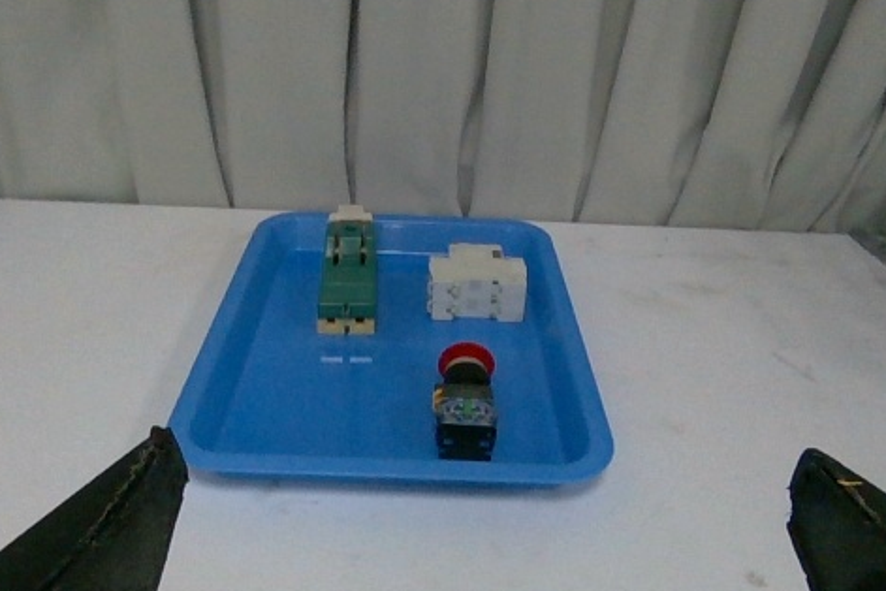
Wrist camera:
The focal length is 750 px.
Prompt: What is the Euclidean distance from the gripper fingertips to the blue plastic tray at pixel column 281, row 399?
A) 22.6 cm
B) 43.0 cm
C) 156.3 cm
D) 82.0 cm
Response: B

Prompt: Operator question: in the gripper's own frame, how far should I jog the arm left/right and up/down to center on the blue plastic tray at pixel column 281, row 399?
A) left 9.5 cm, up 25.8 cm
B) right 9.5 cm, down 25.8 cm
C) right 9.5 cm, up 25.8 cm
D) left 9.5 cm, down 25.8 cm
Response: D

